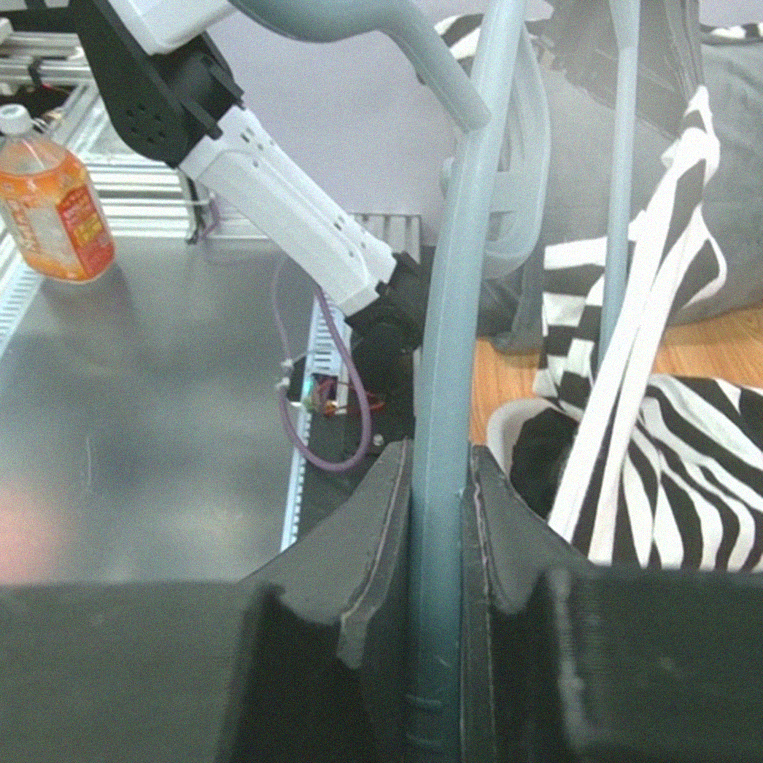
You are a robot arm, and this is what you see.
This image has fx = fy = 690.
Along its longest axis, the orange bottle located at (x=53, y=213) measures 8.0 inches.
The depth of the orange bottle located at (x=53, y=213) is 29.5 inches.
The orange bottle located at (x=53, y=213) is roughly 4.1 inches across.
